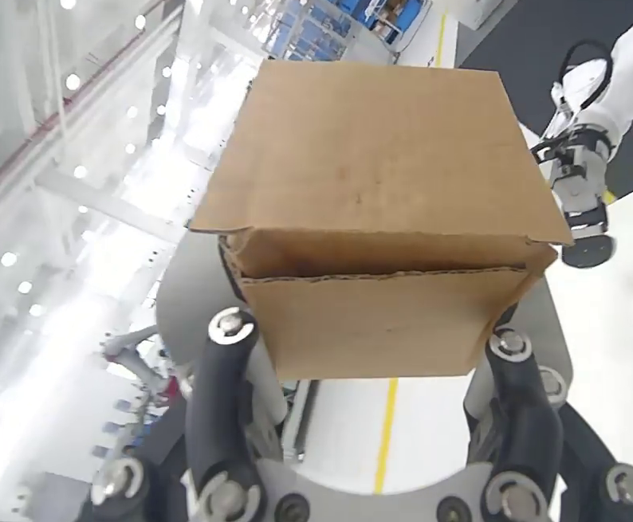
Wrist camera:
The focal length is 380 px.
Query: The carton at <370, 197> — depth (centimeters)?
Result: 8.8cm.
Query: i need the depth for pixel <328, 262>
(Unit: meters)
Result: 0.091m.
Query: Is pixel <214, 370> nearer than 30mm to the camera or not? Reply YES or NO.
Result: NO.
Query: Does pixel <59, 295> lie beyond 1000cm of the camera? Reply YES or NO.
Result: NO.
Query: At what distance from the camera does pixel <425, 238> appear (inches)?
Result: 3.2in.
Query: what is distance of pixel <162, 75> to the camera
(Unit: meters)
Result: 7.869m.
